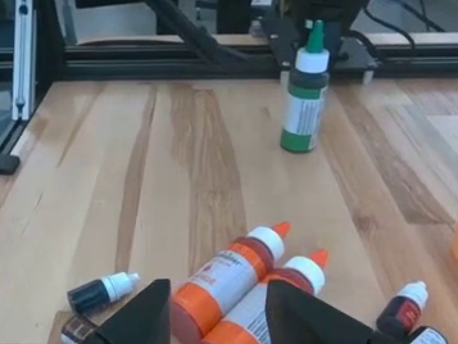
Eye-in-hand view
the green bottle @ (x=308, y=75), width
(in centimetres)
Something like 3.4 cm.

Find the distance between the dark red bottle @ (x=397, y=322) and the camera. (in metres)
Roughly 0.248 m.

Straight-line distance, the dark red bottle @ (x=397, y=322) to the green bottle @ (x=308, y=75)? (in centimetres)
About 23.0 cm, straight-line.

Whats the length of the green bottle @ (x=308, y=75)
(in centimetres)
11.9 cm end to end.

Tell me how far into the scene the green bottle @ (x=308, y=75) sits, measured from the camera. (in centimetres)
Around 37.3 cm.

